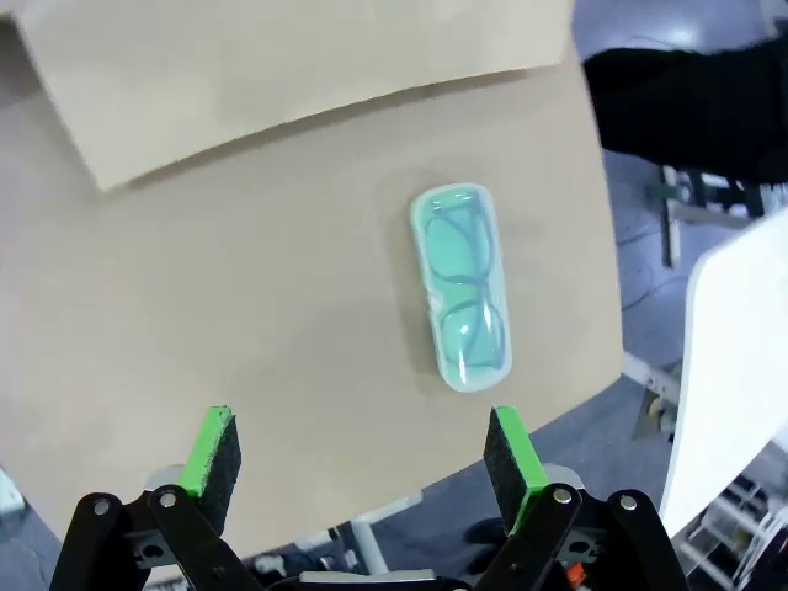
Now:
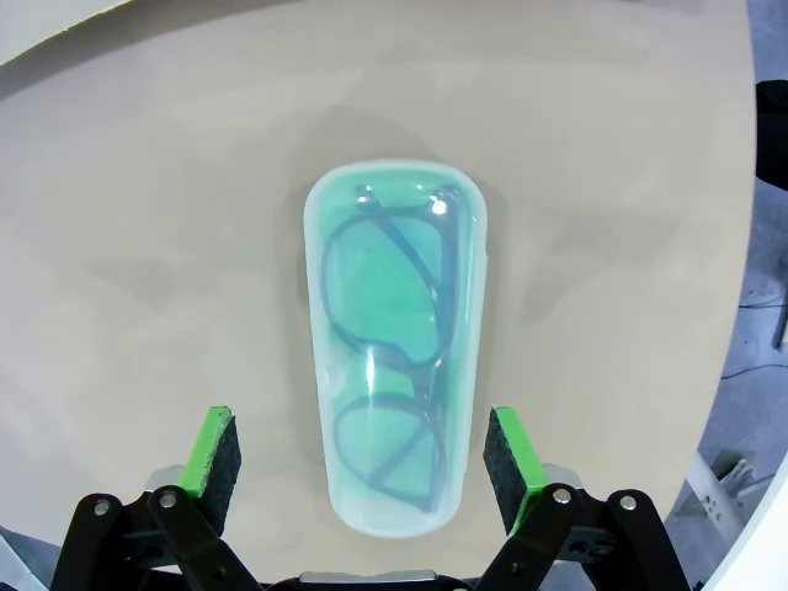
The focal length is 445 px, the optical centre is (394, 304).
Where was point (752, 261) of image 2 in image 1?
[624, 201]
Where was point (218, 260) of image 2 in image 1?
[363, 257]
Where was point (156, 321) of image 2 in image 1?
[323, 307]
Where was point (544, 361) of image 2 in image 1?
[530, 271]
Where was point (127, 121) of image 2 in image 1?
[294, 185]
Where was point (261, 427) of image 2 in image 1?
[393, 359]
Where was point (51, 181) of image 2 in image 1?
[230, 231]
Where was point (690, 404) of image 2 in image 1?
[609, 279]
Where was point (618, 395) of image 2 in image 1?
[570, 282]
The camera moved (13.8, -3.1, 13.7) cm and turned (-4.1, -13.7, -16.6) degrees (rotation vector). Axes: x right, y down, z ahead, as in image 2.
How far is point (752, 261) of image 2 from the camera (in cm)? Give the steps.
In image 1: (624, 201)
Lens distortion: too large to triangulate
Depth ≈ 110.1 cm
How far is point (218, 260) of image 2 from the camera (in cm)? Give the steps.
In image 1: (363, 257)
Lens distortion: too large to triangulate
Depth ≈ 17.2 cm
